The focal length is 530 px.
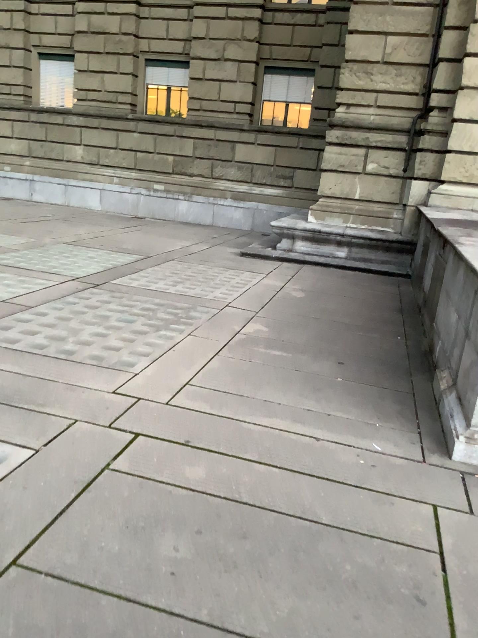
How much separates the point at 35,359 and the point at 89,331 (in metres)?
0.79

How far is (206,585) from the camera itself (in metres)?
2.08

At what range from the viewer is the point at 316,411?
374cm

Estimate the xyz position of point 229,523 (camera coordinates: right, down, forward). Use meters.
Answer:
(-0.04, 0.98, 2.46)

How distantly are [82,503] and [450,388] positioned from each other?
2.93m

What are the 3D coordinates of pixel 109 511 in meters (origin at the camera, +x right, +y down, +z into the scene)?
(-0.60, 0.92, 2.44)

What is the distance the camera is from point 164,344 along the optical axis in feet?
15.5

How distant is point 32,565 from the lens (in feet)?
6.80

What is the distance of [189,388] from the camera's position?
12.7 ft

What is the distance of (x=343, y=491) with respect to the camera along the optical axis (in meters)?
2.81

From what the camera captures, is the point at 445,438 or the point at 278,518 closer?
the point at 278,518

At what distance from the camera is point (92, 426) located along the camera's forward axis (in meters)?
3.18

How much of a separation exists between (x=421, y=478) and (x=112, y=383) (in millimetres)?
2143

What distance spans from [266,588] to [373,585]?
45 centimetres

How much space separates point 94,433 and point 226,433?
2.61 feet

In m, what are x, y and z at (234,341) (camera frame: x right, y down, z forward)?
(-0.04, 0.28, 4.97)

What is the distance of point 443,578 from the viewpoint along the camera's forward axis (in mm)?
2242

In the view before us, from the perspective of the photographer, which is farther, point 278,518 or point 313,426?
point 313,426

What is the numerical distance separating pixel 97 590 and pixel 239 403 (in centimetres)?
186

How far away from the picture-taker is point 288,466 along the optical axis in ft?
9.84
